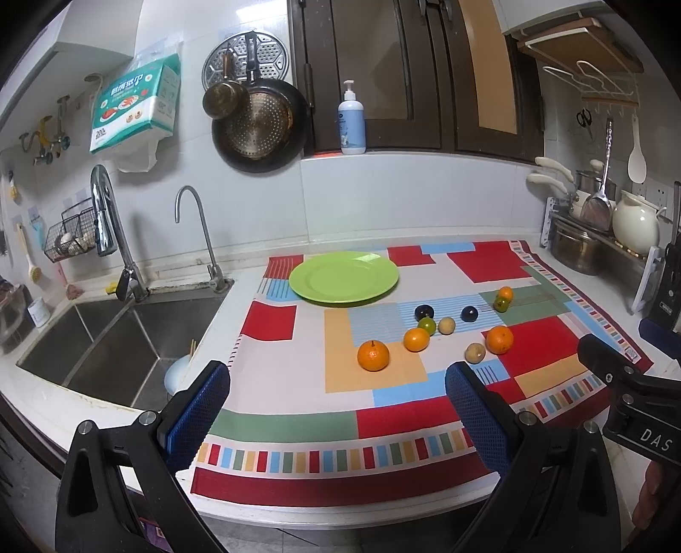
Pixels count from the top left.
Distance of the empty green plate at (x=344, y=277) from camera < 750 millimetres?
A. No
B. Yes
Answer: B. Yes
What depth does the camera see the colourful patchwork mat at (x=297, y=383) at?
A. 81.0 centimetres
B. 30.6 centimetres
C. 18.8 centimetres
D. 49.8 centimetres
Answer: B. 30.6 centimetres
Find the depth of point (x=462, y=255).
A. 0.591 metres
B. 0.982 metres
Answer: A. 0.591 metres
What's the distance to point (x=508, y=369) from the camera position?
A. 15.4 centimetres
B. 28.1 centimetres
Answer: B. 28.1 centimetres
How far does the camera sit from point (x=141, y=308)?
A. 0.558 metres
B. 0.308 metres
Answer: A. 0.558 metres
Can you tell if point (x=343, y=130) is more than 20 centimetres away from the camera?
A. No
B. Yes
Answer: B. Yes
